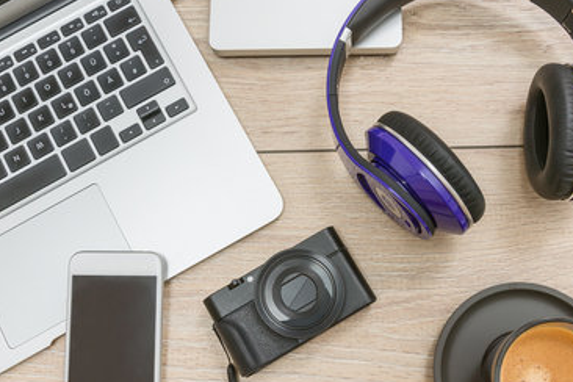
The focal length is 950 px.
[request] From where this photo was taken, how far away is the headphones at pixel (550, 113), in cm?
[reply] Roughly 59.5 cm
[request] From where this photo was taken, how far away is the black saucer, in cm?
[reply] Roughly 62.7 cm
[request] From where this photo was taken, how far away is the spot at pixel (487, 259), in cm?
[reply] Roughly 64.3 cm
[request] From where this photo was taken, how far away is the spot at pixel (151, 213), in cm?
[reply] Roughly 64.6 cm
